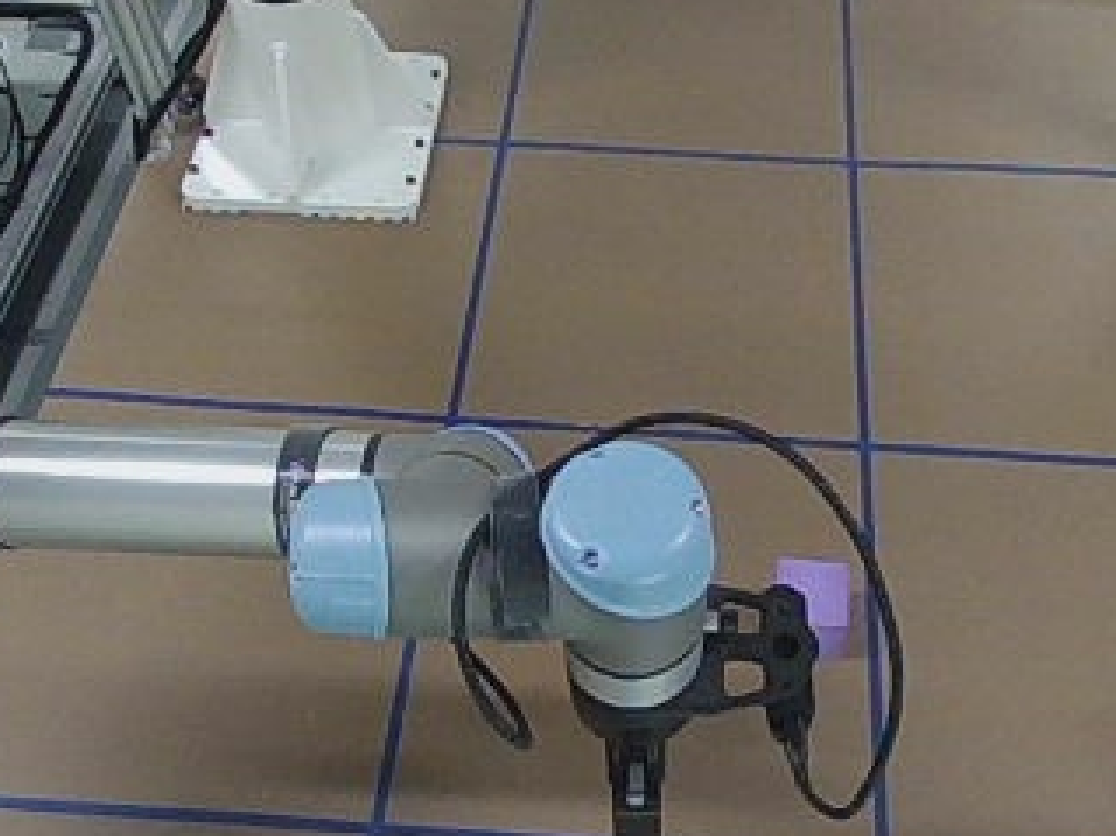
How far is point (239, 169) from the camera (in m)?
1.43
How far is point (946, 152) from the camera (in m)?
1.47
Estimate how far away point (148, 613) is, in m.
1.13
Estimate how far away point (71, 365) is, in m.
1.29
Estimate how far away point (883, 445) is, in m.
1.23
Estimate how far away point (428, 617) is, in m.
0.59
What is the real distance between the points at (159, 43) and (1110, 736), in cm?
116.9
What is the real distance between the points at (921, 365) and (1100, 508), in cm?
22.3
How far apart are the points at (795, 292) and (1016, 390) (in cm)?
24.4
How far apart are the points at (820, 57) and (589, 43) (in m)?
0.28
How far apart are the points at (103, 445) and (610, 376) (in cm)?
63.0
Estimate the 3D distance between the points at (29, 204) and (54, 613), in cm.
158.1
